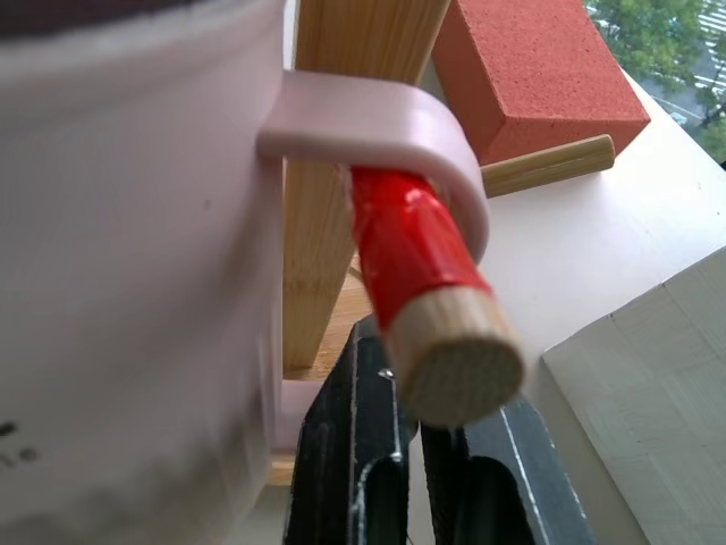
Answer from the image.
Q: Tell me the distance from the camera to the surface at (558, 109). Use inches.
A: 11.7 in
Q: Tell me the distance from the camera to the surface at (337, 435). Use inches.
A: 2.4 in
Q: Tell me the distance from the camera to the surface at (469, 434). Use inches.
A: 2.5 in
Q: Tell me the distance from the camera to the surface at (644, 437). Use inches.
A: 8.1 in
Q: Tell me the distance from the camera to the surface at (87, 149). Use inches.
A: 1.9 in
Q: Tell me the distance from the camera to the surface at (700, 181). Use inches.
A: 15.0 in
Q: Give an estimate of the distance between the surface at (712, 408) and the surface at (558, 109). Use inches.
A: 7.9 in
